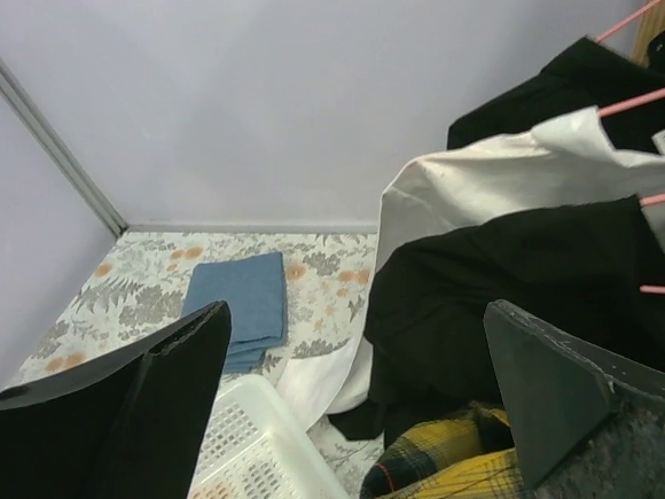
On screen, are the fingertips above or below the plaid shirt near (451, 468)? Above
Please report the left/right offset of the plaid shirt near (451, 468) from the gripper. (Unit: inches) Right 1.8 inches
